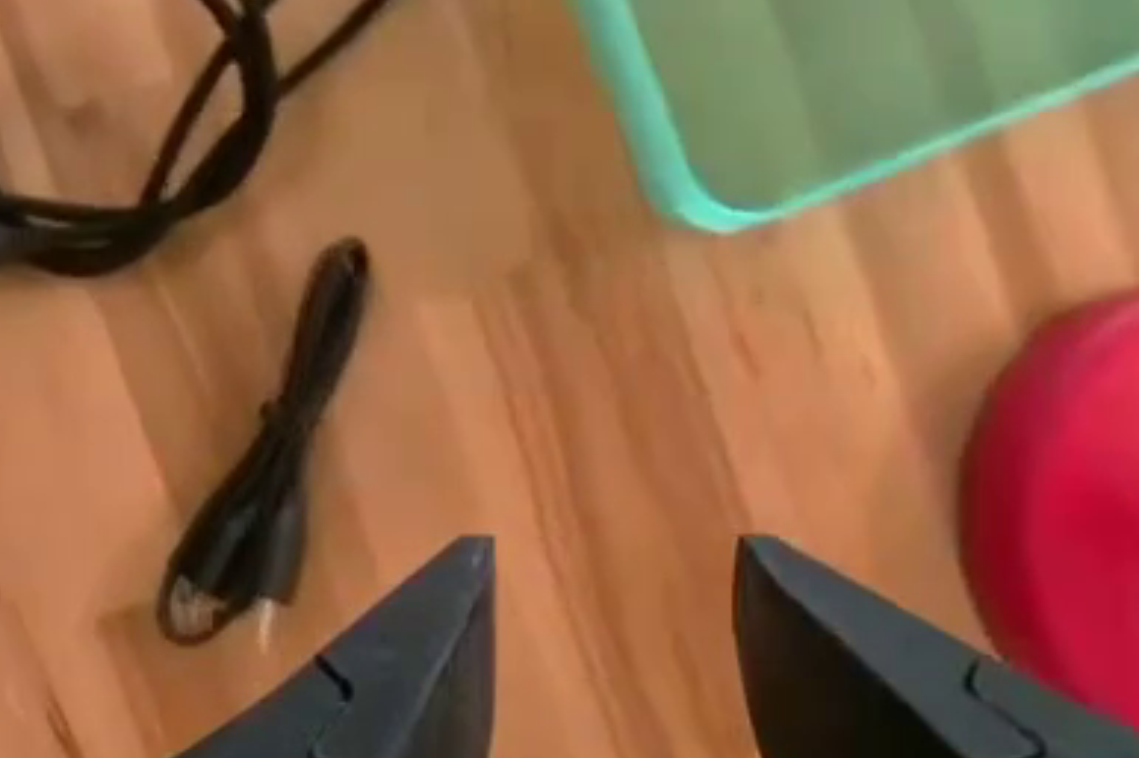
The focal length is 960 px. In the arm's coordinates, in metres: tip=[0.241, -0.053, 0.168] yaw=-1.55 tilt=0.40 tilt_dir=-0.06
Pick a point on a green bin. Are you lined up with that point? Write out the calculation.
Green bin: at (963, 10)
Spot straight below the gripper: (552, 492)
Error right in the image ≈ 0.132 m
Error up in the image ≈ 0.155 m
Image right, in the arm's axes = (cos(yaw), sin(yaw)) = (cos(-1.55), sin(-1.55)) = (0.021, -1.000)
Image up, in the arm's axes = (-sin(yaw), cos(yaw)) = (1.000, 0.021)
Move = error right × image right + error up × image up = 0.132 × (0.021, -1.000) + 0.155 × (1.000, 0.021) = (0.158, -0.129) m
Target = tip + move = (0.241, -0.053) + (0.158, -0.129) = (0.399, -0.182) m
Length of the move = √(0.158² + (-0.129)²) = 0.204 m
Lined up (within 0.02 m)? 0.204 ≥ 0.02, so no
